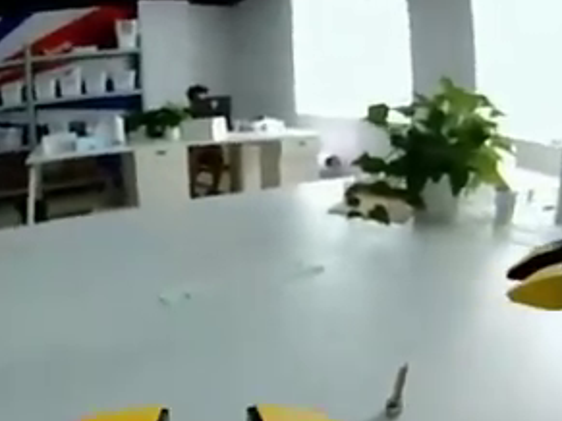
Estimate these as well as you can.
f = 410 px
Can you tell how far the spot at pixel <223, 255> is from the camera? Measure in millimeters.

751 mm.

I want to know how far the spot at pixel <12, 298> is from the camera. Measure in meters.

0.544 m.

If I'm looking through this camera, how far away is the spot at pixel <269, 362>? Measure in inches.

17.4 in.

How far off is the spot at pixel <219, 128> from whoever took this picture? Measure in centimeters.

315.0 cm.

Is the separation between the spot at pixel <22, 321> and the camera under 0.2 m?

Nope.

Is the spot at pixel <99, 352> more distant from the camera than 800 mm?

Nope.

